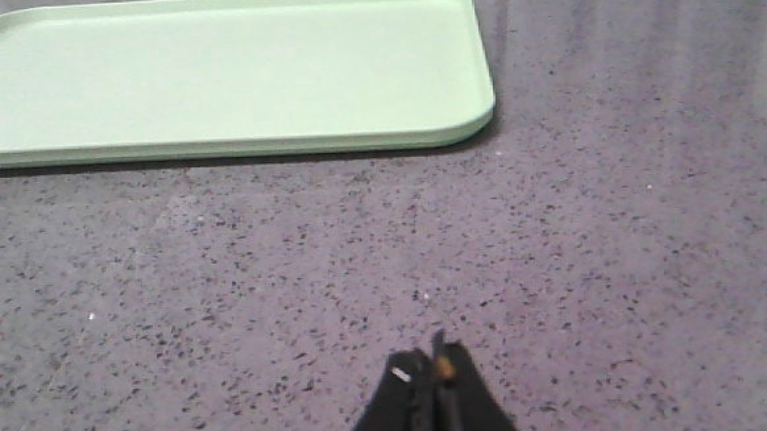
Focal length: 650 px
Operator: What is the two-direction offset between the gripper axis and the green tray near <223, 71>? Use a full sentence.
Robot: To face the green tray near <223, 71> head-on, the hand should translate 127 mm to the left and 16 mm up.
